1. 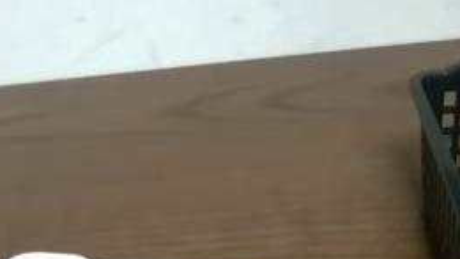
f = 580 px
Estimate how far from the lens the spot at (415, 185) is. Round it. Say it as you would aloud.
Forty centimetres.
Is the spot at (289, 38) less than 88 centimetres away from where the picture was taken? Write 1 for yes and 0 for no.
1
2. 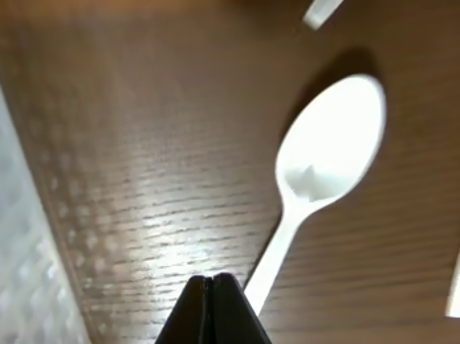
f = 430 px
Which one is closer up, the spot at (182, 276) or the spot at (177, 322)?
The spot at (177, 322).
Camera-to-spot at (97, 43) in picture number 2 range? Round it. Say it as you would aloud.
Eighteen centimetres.
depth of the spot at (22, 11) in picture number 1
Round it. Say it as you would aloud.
Fifty-nine centimetres.
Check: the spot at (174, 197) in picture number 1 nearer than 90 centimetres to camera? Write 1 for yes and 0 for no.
1
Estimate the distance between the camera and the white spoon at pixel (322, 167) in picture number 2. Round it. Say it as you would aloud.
Nineteen centimetres.
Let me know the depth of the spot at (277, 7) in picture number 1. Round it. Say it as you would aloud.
Fifty-nine centimetres.
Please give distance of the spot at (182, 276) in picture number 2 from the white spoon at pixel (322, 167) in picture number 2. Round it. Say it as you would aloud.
Nine centimetres.
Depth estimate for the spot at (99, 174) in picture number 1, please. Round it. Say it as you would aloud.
Forty-six centimetres.
